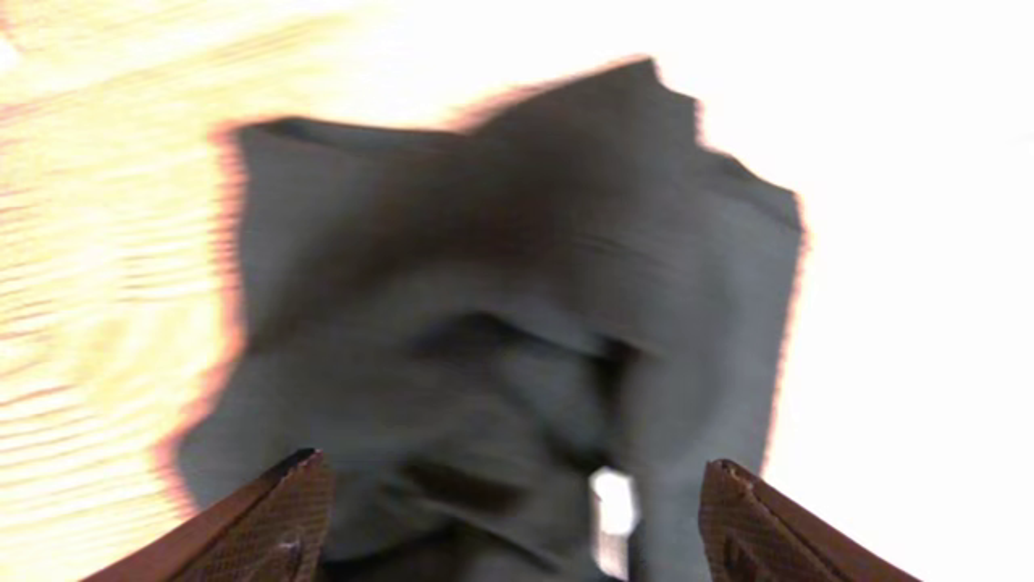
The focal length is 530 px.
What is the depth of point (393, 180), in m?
0.203
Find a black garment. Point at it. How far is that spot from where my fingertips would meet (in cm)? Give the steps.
Where the fingertips would meet: pixel (513, 478), depth ≈ 9.5 cm
Black garment: pixel (519, 277), depth ≈ 20.6 cm
Ahead = object depth − fingertip depth = 20.6 − 9.5 = 11.1 cm
Right of the fingertips ≈ 0.1 cm
Down from the fingertips ≈ -4.0 cm
Total distance = √(ahead² + right² + down²) = √(11.1² + 0.1² + (-4.0)²) = 11.8 cm
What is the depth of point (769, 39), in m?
0.186
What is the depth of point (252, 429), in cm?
22.5
